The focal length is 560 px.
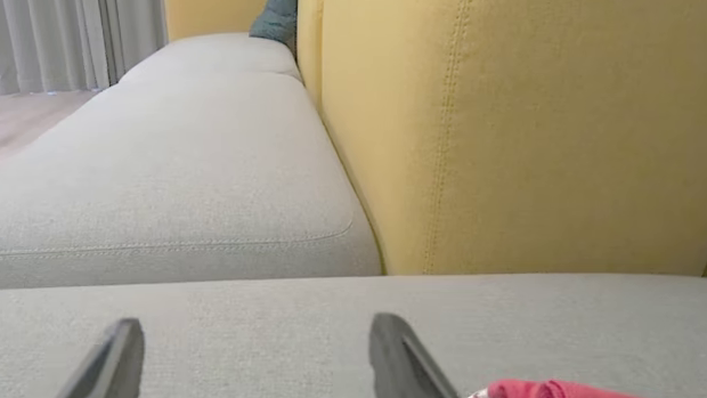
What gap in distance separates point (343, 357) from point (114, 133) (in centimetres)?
71.6

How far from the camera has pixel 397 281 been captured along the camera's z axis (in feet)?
1.50

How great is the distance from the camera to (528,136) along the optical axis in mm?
539

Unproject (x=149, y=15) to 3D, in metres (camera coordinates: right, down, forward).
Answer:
(-1.264, -1.143, 3.526)

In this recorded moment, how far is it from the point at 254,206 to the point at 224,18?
2310 mm

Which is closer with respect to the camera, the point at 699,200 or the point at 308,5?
the point at 699,200

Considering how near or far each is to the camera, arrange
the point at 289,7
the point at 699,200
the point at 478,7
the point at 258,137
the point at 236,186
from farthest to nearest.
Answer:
the point at 289,7 → the point at 258,137 → the point at 236,186 → the point at 699,200 → the point at 478,7

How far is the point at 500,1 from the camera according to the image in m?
0.51

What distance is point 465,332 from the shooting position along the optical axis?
36.9 cm

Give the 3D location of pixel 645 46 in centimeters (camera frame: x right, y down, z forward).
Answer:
(23.2, -12.0, 52.2)

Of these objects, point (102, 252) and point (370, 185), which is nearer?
point (102, 252)

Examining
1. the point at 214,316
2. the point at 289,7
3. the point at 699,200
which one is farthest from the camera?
the point at 289,7

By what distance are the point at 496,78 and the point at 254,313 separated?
0.29 metres

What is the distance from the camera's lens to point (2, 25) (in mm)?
3375

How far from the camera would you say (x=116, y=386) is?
3.27 inches

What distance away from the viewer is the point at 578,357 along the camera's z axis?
0.35 metres

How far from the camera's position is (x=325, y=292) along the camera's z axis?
0.42 m

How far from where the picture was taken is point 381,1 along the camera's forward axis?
752 millimetres

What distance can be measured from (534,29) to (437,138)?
11.5cm

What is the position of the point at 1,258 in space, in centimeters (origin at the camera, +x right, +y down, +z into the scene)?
(-38.5, 6.0, 56.0)

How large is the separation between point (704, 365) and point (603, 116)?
24.7 centimetres

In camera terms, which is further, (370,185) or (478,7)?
(370,185)

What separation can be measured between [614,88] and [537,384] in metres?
0.35
